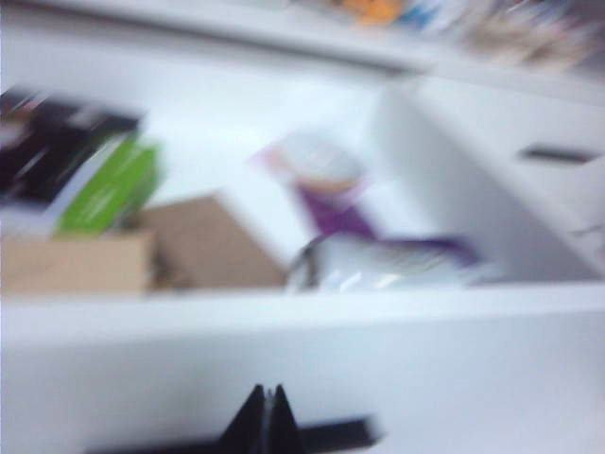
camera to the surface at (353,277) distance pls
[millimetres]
It's about 294 mm away.

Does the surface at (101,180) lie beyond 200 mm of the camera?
yes

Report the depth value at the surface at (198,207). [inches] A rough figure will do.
Roughly 14 in from the viewpoint.

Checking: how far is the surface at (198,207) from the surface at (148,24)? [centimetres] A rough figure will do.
My estimate is 21 cm.

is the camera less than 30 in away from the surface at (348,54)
yes

